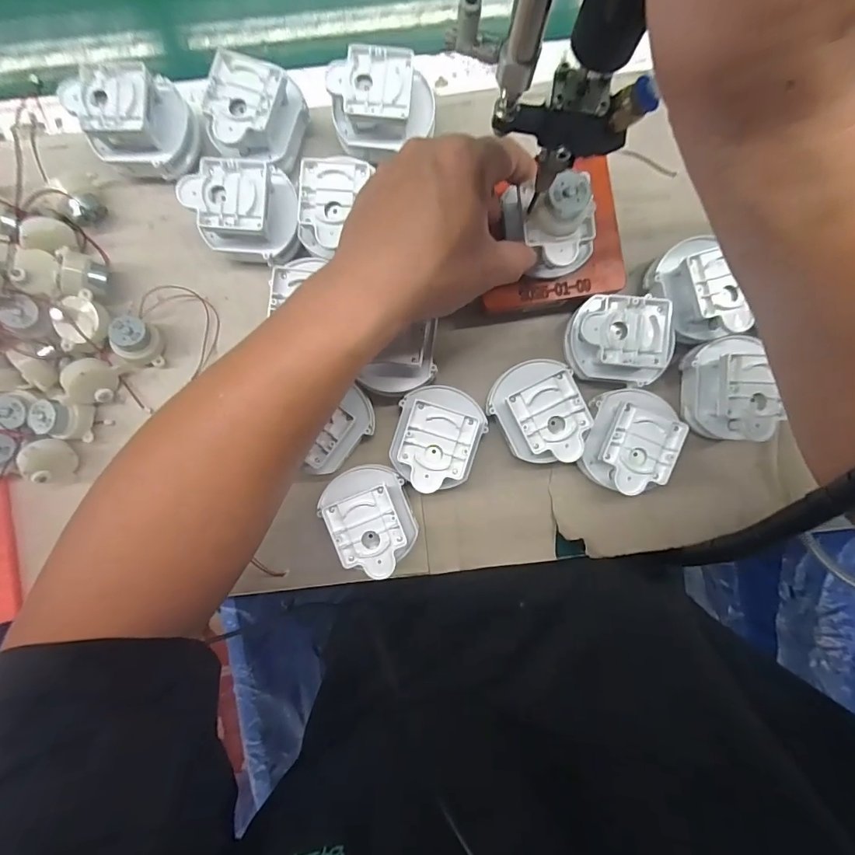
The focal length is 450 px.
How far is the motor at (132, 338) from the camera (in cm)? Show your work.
Opposite edges: (107, 340), (163, 341)
Actual size ≈ 4.0 cm
Size in pixels = √((163 - 107)² + (341 - 340)²) = 56 px
Distance from the camera = focal length × actual size / size in pixels = 450 × 4.0 / 56 = 32.1 cm
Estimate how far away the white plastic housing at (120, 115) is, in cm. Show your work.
Opposite edges: (98, 66), (177, 180)
Actual size ≈ 9.6 cm
Size in pixels = √((177 - 98)² + (180 - 66)²) = 139 px
Distance from the camera = focal length × actual size / size in pixels = 450 × 9.6 / 139 = 31.1 cm
